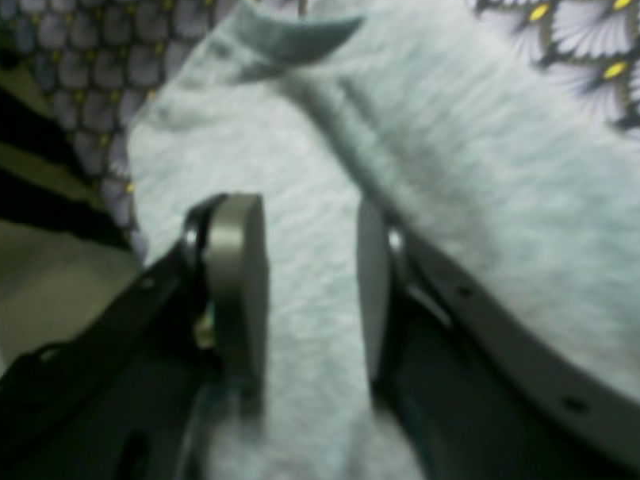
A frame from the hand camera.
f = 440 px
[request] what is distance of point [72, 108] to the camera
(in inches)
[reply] Maybe 10.4 inches.
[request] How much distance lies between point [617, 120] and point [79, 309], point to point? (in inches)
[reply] I'd say 51.3 inches.
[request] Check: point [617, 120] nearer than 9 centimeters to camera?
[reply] No
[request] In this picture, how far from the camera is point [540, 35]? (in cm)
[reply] That's 17.5 centimeters.
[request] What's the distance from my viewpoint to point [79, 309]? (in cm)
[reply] About 118.2 centimeters from the camera.
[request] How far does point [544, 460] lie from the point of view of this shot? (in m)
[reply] Roughly 0.056 meters from the viewpoint.
